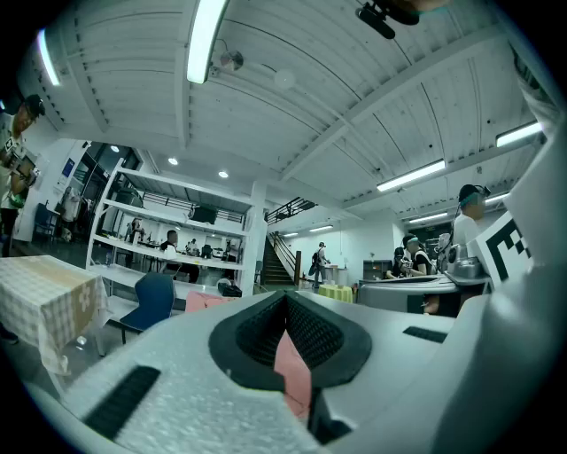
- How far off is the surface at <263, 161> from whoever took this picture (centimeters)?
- 236.2 centimeters
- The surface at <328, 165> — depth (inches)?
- 89.0 inches
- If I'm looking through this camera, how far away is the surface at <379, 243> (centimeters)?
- 354.4 centimeters
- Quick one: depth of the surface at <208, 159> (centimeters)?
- 202.8 centimeters
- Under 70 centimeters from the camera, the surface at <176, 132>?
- nope
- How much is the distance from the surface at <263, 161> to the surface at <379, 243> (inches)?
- 154.0 inches
